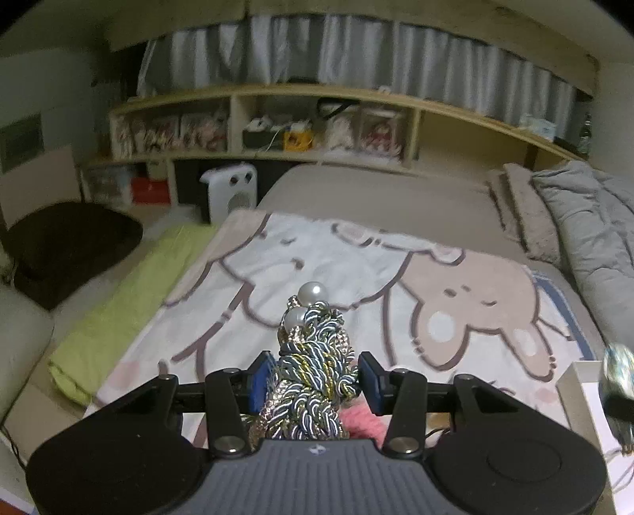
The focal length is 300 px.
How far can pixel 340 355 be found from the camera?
0.437 feet

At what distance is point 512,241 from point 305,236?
654mm

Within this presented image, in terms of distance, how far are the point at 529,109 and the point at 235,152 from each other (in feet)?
4.655

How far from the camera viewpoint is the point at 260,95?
114.6cm

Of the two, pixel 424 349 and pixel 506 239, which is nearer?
pixel 424 349

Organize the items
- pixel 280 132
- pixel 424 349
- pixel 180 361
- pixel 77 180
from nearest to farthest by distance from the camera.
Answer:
pixel 180 361 → pixel 424 349 → pixel 280 132 → pixel 77 180

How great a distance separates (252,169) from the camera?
1.073 meters

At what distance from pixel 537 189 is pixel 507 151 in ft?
1.765

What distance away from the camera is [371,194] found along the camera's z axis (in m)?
0.855

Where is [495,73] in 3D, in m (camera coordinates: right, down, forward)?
(0.835, -1.010, 0.907)

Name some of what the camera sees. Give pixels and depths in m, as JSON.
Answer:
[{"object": "green mat", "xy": [130, 308], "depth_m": 0.583}, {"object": "dark cushion", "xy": [71, 245], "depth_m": 0.715}, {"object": "white heater", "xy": [232, 190], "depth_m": 1.030}, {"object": "cartoon blanket", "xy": [246, 277], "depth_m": 0.472}]

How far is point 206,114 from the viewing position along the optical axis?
112.5 centimetres

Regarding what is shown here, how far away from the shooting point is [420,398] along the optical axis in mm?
83

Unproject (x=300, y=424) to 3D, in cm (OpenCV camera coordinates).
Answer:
(-0.6, 5.5, 11.1)

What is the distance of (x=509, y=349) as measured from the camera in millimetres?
397

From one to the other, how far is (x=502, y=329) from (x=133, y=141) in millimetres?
1701

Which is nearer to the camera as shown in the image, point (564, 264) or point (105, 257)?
point (564, 264)

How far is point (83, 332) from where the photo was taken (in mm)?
485
